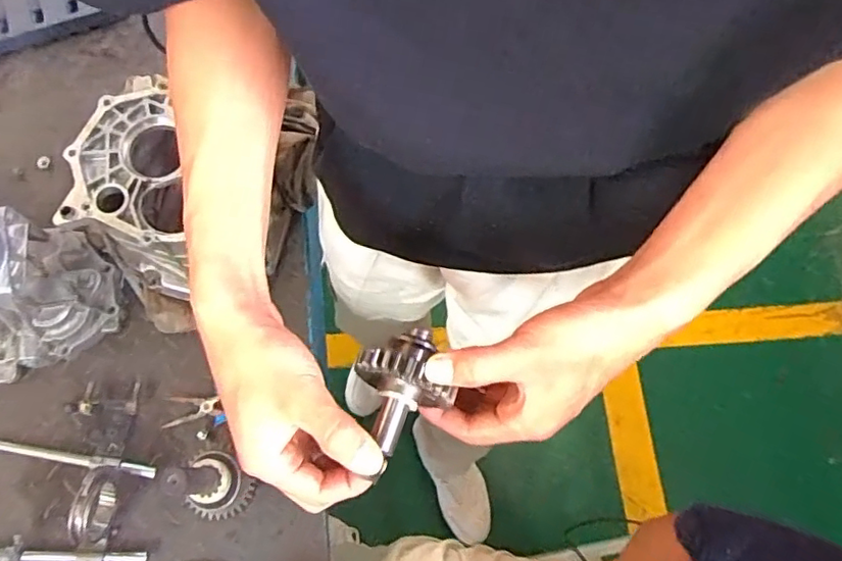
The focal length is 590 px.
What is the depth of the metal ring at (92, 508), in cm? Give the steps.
Edges: (105, 469), (82, 547)
True size: about 8.5 cm
Size in pixels = sqrt((105 - 82)^2 + (547 - 469)^2) = 81 px
Distance from the camera = focal length * true size / size in pixels = 590 * 8.5 / 81 = 61.9 cm
